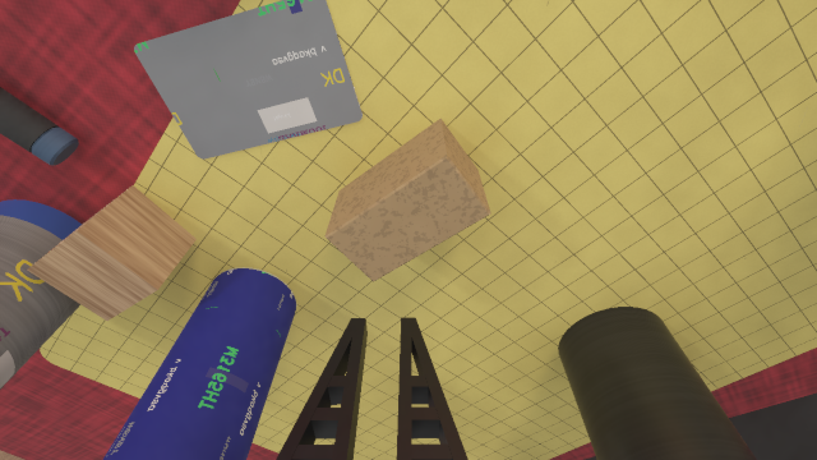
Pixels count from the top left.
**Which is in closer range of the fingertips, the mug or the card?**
The card

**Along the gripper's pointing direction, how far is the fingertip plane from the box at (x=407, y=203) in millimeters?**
52 millimeters

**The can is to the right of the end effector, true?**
No

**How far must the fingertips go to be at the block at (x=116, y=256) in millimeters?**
140 millimeters

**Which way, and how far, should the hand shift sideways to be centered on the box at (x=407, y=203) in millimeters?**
Right by 7 millimeters

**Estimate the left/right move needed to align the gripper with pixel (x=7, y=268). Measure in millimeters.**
Left by 179 millimeters

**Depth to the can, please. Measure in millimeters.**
175 millimeters

